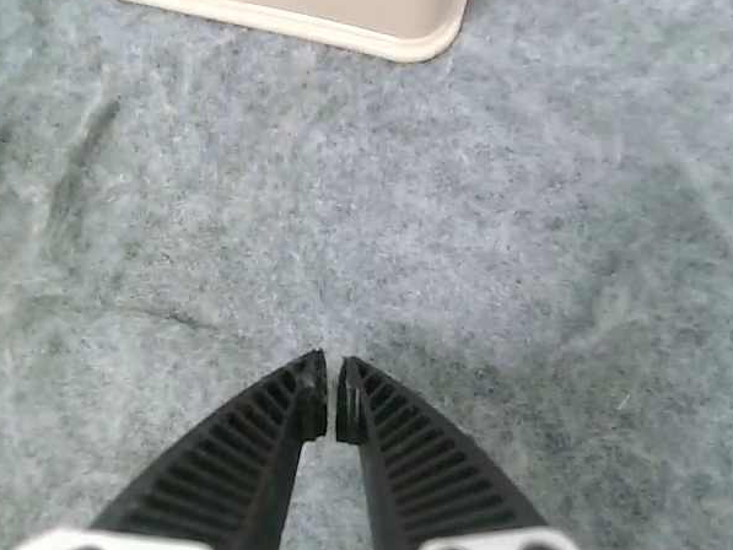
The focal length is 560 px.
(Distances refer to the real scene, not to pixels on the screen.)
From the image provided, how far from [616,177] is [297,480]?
0.422 feet

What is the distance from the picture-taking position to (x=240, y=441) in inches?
3.91

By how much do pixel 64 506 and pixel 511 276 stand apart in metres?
0.139

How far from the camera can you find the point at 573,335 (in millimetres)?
158

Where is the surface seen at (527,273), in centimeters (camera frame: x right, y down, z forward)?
(4.7, -0.1, 16.5)

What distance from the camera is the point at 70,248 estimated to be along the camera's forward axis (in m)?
0.171

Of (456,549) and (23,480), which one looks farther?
(23,480)

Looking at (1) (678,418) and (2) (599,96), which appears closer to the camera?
(1) (678,418)

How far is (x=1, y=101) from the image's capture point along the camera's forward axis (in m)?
0.189

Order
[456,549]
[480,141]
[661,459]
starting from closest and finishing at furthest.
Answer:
[456,549], [661,459], [480,141]

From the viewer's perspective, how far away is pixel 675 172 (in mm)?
171

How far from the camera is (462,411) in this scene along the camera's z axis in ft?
0.501

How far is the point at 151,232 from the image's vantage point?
0.173 metres

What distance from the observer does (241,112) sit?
18.4cm

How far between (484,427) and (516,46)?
12.3 cm

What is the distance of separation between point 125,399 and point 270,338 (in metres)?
0.044

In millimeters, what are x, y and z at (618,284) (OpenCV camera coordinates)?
(72, 3, 162)

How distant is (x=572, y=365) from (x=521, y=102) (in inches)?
3.32

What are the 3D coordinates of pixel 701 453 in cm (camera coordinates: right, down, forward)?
(8.7, 4.6, 14.7)

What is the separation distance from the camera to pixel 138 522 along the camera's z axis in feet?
0.262

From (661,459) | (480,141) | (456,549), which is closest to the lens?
(456,549)

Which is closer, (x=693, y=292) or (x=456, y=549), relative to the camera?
(x=456, y=549)

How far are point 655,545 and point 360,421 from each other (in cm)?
8.6
